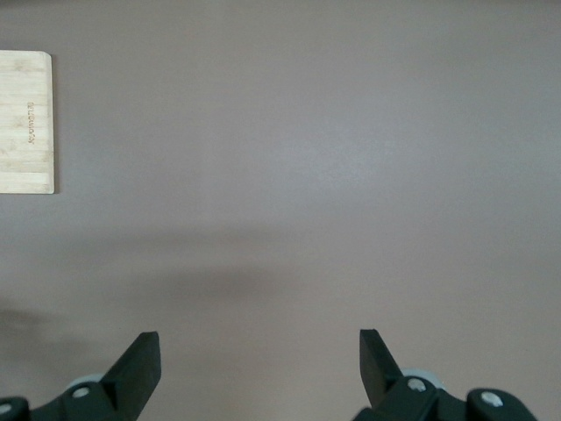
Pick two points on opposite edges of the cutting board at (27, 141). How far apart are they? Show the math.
Real size ≈ 23.7 cm
Edges: (27, 51), (27, 192)
Size in pixels = 192 - 51 = 141 px
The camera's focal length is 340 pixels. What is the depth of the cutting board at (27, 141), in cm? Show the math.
Depth = focal length × real size / size in pixels = 340 × 23.7 / 141 = 57.1 cm
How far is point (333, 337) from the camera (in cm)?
61.0
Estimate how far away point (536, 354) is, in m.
0.612
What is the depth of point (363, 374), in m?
0.142
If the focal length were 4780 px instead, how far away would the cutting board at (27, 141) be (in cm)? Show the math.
Depth = focal length × real size / size in pixels = 4780 × 23.7 / 141 = 803.4 cm
